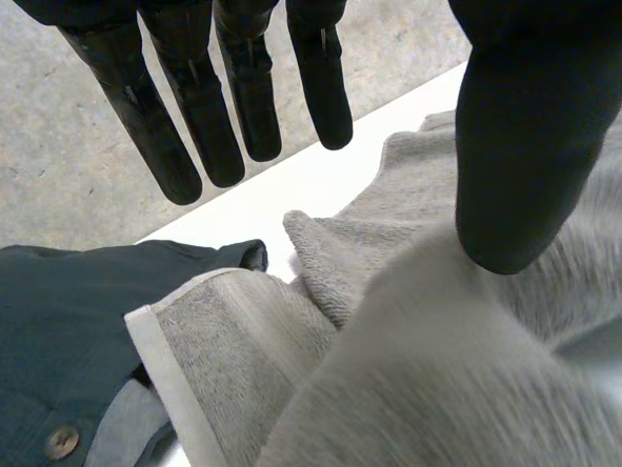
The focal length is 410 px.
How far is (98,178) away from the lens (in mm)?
617

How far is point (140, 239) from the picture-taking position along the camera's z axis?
26.10 inches

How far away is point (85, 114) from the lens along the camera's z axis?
0.590 meters

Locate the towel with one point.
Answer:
(452, 381)

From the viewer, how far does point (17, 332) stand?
0.909ft

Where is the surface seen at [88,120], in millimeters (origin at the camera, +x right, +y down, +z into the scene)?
(-319, -163, 594)

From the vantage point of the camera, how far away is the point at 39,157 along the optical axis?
1.891 feet

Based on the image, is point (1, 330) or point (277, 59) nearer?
point (1, 330)

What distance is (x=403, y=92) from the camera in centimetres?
83.5

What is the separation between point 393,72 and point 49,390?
0.768 meters

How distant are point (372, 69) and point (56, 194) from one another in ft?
1.907

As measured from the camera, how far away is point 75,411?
24.3 centimetres

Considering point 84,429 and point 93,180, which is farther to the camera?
point 93,180

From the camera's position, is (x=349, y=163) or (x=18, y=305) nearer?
(x=18, y=305)

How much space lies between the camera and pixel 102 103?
1.960ft

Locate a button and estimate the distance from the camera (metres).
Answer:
(60, 441), 0.233 metres

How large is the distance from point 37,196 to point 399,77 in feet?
2.181

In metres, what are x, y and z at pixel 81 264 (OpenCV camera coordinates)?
(-0.188, 0.026, 0.338)

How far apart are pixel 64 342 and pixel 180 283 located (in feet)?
0.307
